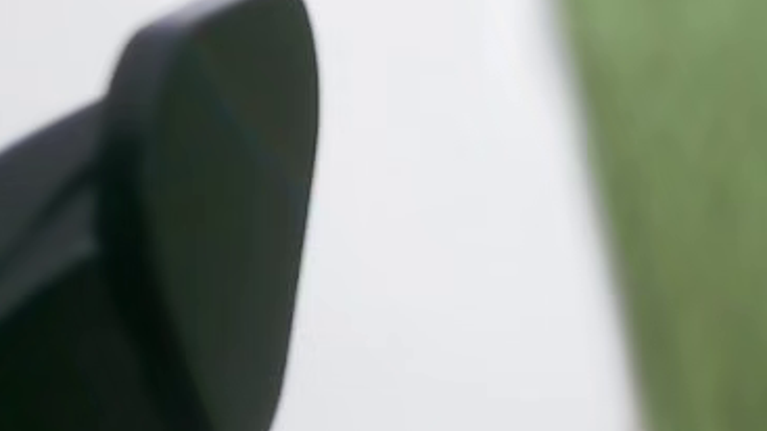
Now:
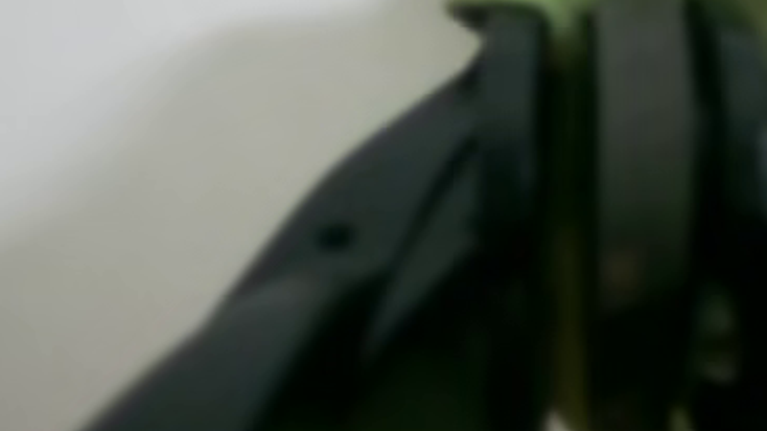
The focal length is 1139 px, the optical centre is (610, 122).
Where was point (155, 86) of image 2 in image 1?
[568, 386]
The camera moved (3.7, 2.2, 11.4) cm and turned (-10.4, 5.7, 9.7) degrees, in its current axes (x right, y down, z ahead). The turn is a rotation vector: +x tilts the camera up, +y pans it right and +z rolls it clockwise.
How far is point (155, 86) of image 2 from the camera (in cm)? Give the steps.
In image 1: (568, 386)
Lens distortion: small
With the camera's turn undone = (568, 386) rotated by (10.4, -5.7, -9.7) degrees = (484, 189)
Disparity in x = 484 - 155 = 329 px
Pixels from centre = 484 - 610 = -126 px
Depth = (focal length * move right - pixels from centre * move ahead) / disparity = (1139 * 3.7 - (-126) * 11.4) / 329 = (4214.3 - (-1436.4)) / 329 = 5650.7 / 329 = 17.2 cm
